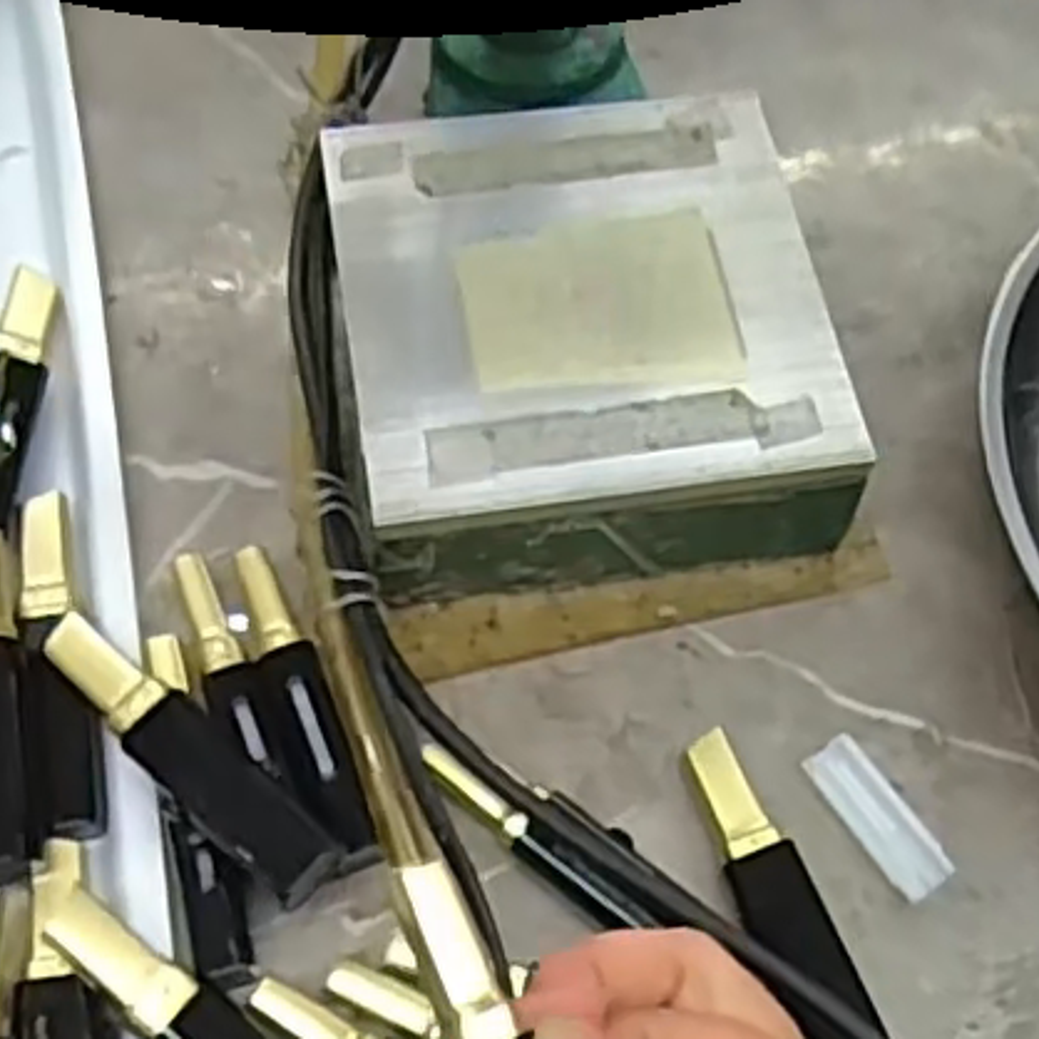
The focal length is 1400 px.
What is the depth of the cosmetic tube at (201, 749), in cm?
31.7
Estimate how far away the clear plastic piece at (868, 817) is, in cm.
34.2
